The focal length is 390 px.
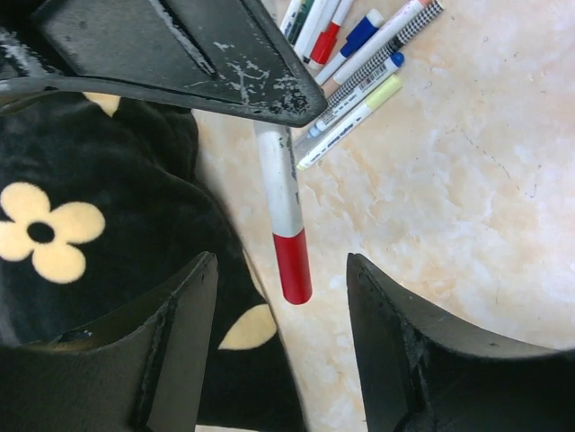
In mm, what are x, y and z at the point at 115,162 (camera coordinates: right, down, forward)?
(-170, -53, 378)

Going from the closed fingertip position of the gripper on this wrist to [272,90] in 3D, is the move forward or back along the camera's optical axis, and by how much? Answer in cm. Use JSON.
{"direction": "back", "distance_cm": 2.8}

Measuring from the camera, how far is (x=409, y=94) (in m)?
0.307

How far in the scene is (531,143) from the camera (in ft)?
0.867

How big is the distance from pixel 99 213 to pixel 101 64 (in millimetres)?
291

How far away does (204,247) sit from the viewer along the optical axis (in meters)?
0.426

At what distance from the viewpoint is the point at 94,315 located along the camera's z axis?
0.373 m

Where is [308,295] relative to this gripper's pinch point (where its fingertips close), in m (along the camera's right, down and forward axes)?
(0.011, 0.013, 0.006)

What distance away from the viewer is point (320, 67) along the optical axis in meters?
0.342

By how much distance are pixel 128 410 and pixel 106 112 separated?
37.4 cm

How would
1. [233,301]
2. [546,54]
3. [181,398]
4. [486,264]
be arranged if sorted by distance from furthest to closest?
[233,301] > [486,264] > [546,54] > [181,398]

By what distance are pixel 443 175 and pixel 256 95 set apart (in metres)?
0.226

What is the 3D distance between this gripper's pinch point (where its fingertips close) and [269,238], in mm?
288

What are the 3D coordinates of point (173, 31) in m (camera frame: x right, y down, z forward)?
(-0.034, -0.055, 0.114)

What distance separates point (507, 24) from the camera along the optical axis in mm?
257

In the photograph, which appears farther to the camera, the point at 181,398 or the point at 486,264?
the point at 486,264

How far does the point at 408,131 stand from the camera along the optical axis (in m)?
0.314

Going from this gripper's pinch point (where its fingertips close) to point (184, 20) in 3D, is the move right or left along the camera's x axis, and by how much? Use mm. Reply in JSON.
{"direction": "left", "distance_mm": 28}

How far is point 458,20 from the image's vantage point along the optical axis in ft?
0.899

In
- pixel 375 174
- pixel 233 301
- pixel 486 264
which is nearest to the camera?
pixel 486 264

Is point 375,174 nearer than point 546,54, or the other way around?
point 546,54

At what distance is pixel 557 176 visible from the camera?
10.21 inches

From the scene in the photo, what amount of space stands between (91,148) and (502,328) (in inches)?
15.51

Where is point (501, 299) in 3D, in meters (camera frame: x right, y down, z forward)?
(0.164, 0.064, 0.298)

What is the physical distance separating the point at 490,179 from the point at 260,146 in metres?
0.218

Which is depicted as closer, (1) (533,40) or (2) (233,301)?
(1) (533,40)

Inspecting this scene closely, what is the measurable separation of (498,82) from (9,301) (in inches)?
18.75
